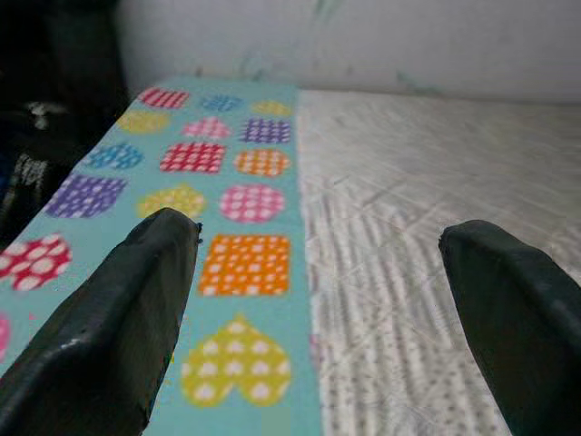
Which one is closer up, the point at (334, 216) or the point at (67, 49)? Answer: The point at (334, 216)
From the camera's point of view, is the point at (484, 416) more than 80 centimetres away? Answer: No
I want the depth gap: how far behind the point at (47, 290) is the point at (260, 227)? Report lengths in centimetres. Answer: 13.9 centimetres
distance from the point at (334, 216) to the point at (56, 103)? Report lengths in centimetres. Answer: 84.5 centimetres
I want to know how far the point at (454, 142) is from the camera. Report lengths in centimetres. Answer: 102.2 centimetres
